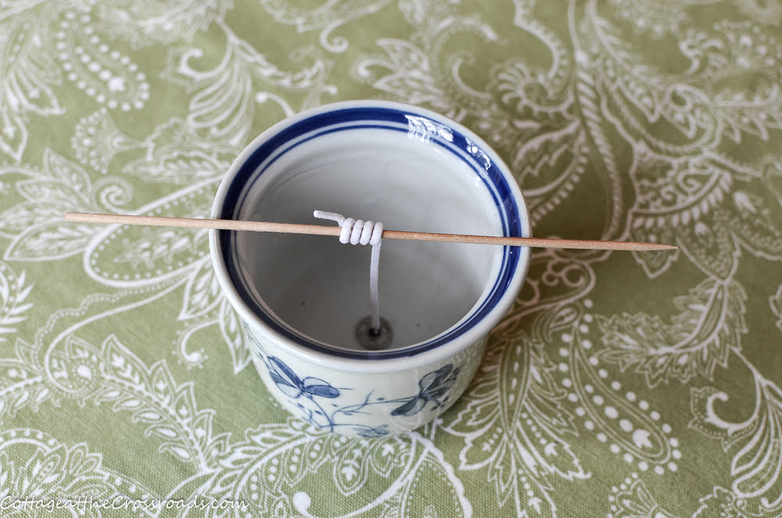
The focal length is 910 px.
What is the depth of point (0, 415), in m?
0.337
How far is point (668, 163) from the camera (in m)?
0.404
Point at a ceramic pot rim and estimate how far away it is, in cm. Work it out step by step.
Position in the image: (401, 354)
Edge pixels: (211, 234), (525, 274)
Size in the image = sqrt((525 - 211)**2 + (274 - 234)**2) = 317 px
Actual size ~ 9.7 cm
Distance = focal length * actual size / size in the image = 910 * 9.7 / 317 = 27.8 cm
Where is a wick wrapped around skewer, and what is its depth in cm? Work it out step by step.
Position in the image: (363, 239)
Edge pixels: (350, 218), (378, 334)
Size in the image = sqrt((378 - 350)**2 + (334 - 218)**2) = 119 px
Actual size ~ 3.9 cm
Distance = focal length * actual size / size in the image = 910 * 3.9 / 119 = 29.8 cm
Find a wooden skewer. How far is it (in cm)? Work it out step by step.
Position in the image: (337, 231)
Edge pixels: (65, 217), (670, 245)
Size in the image = sqrt((670 - 65)**2 + (245 - 217)**2) = 606 px
Actual size ~ 19.4 cm
Distance = focal length * actual size / size in the image = 910 * 19.4 / 606 = 29.1 cm
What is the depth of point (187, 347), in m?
0.354
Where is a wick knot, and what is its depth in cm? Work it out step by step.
Position in the image: (354, 228)
Edge pixels: (313, 214), (380, 238)
Size in the image = sqrt((380 - 313)**2 + (238 - 214)**2) = 71 px
Actual size ~ 2.3 cm
Distance = focal length * actual size / size in the image = 910 * 2.3 / 71 = 29.5 cm
